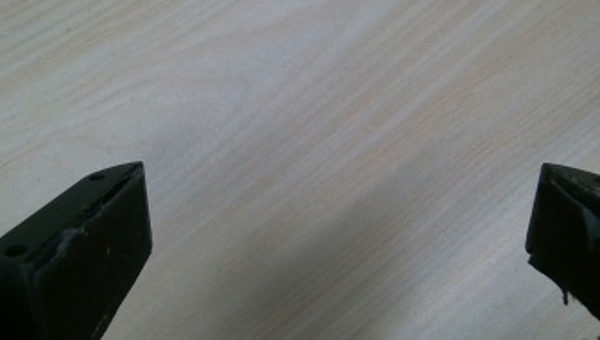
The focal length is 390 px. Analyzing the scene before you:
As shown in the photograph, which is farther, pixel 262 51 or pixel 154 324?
pixel 262 51

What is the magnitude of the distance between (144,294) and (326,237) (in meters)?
0.065

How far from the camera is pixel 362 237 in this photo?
0.139 meters

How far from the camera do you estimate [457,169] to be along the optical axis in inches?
5.75

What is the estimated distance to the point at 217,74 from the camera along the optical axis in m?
0.150

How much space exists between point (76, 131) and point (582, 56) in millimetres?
204

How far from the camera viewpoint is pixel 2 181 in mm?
138

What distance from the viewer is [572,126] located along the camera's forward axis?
5.98 inches

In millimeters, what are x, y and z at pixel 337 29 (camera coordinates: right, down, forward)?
(15, -57, 156)

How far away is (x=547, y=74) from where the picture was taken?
156mm

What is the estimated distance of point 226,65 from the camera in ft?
0.495

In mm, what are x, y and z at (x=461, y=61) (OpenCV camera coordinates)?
(66, -44, 156)

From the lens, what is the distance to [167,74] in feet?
0.489

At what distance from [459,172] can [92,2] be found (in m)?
0.160

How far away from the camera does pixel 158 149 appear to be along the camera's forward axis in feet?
0.469

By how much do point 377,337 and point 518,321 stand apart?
1.97 inches

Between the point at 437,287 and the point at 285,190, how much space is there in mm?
63

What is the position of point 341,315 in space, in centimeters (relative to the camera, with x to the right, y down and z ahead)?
(1.4, 5.0, 13.4)

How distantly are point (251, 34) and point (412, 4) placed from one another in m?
0.069

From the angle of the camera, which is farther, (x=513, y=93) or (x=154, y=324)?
(x=513, y=93)
